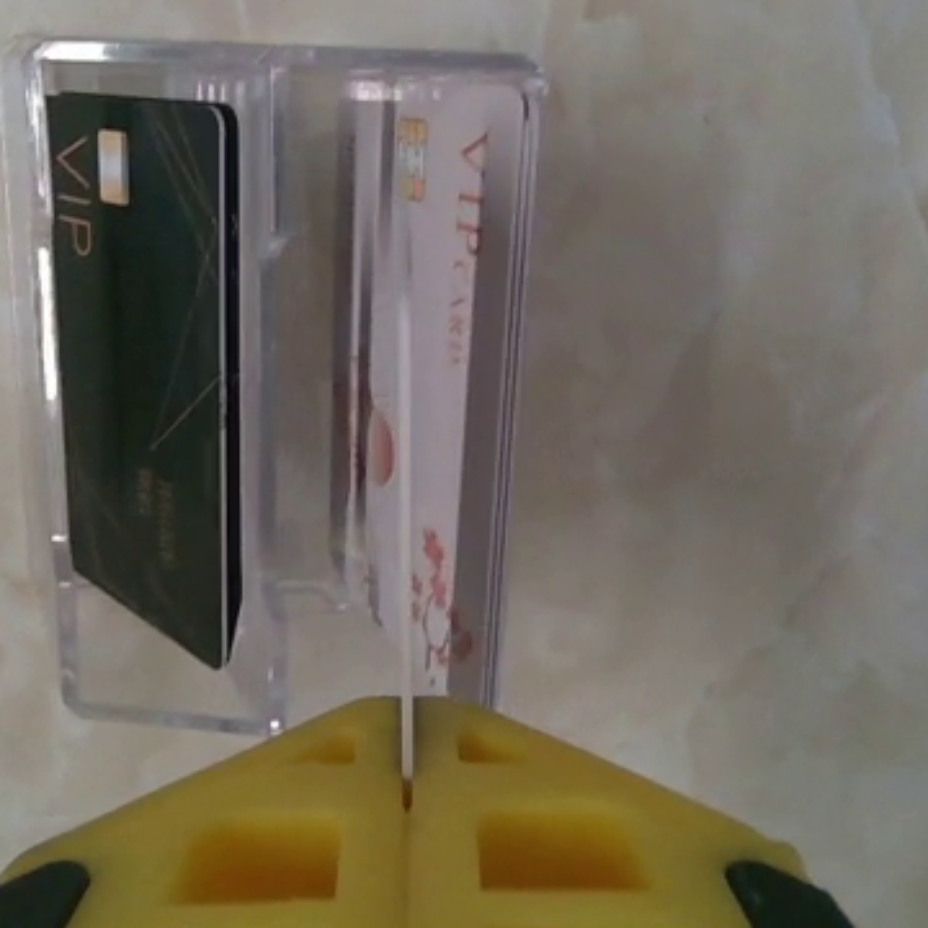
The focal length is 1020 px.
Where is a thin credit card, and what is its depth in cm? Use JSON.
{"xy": [143, 171], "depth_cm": 15.1}
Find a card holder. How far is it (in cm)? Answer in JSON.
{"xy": [225, 204], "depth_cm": 13.9}
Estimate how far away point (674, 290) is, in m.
0.20
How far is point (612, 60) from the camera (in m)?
0.18
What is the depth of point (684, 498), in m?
0.21
